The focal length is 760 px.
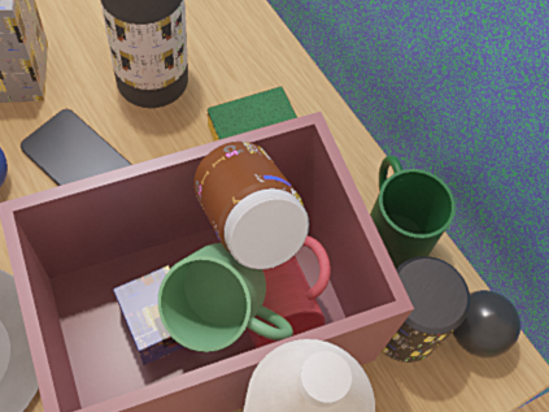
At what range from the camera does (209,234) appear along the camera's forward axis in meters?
0.823

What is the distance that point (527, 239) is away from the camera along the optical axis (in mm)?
807

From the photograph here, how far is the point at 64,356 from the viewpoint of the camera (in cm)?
71.4

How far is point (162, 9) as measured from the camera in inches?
29.19

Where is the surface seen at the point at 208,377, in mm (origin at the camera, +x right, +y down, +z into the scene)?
(-52, 132, 591)

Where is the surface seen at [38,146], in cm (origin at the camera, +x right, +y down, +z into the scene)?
(-26.8, -6.8, 84.8)

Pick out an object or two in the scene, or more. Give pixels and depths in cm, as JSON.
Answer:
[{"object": "box", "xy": [146, 316], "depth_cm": 72.0}, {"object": "jar", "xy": [251, 204], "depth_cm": 59.3}]

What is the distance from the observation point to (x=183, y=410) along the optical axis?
2.158 feet

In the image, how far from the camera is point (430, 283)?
703 mm

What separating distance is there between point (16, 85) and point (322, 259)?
1.352ft

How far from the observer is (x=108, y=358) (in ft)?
2.487

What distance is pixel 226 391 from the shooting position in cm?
65.4
